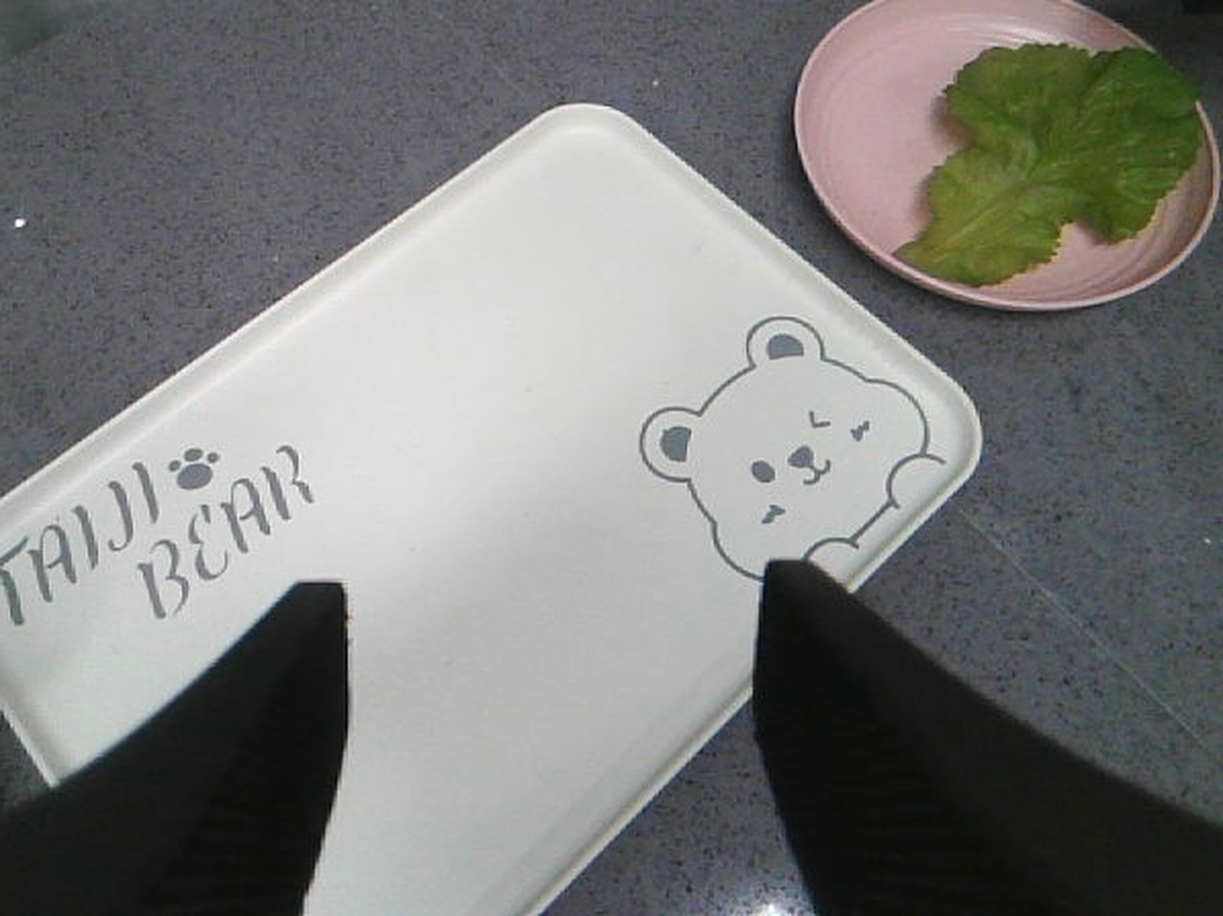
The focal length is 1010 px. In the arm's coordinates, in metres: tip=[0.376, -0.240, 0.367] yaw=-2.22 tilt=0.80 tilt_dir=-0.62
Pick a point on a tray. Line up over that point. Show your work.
Tray: at (551, 414)
Spot straight below the gripper: (545, 778)
Error right in the image ≈ 0.002 m
Error up in the image ≈ 0.147 m
Image right, in the arm's axes = (cos(yaw), sin(yaw)) = (cos(-2.22), sin(-2.22)) = (-0.605, -0.797)
Image up, in the arm's axes = (-sin(yaw), cos(yaw)) = (0.797, -0.605)
Move = error right × image right + error up × image up = 0.002 × (-0.605, -0.797) + 0.147 × (0.797, -0.605) = (0.116, -0.091) m
Target = tip + move = (0.376, -0.240) + (0.116, -0.091) = (0.492, -0.331) m
Distance to move = √(0.116² + (-0.091)²) = 0.147 m
Lined up before moving (within 0.02 m)? 0.147 ≥ 0.02, so no
